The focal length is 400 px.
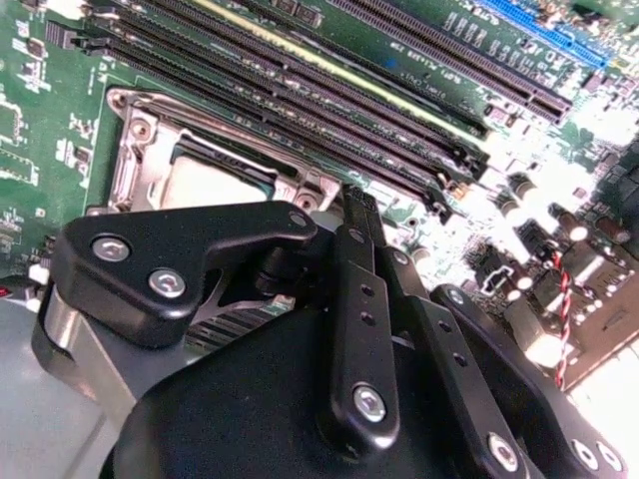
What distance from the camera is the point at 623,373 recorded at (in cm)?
14.8

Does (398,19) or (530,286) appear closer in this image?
(398,19)

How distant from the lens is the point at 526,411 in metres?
0.090

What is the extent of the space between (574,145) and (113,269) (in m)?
0.160

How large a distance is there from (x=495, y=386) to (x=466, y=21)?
114 mm

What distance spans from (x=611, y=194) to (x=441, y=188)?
0.072 metres

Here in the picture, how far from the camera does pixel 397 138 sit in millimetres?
150

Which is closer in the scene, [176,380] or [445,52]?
[176,380]

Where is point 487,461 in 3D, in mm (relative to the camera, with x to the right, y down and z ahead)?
(26, 35, 61)

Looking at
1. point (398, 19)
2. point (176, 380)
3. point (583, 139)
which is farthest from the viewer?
point (583, 139)

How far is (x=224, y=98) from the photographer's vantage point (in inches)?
5.68

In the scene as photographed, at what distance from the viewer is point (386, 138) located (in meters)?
0.149

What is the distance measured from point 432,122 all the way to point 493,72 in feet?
0.083

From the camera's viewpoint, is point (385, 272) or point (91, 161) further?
point (91, 161)

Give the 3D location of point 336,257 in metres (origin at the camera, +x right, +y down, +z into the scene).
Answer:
(0.005, 0.006, 0.106)

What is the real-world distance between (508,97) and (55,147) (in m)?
0.177

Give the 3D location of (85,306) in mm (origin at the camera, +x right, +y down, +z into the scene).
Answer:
(-41, 12, 70)

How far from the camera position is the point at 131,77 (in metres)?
0.146

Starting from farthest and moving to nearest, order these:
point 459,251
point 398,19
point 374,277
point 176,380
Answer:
point 459,251 > point 398,19 > point 374,277 > point 176,380

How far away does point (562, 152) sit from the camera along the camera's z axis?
5.88 inches

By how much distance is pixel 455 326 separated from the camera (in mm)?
97

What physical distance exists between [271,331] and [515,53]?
0.125m

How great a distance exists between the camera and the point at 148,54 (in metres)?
0.138
